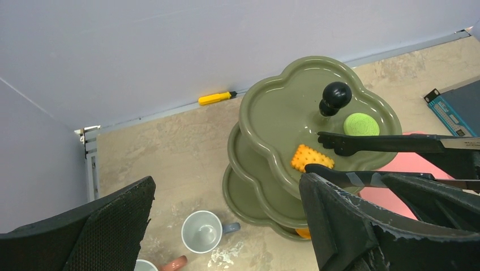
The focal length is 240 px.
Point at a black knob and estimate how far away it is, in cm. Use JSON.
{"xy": [337, 91], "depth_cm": 25.1}
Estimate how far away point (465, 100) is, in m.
0.574
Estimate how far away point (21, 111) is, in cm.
43.8
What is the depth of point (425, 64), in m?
0.678
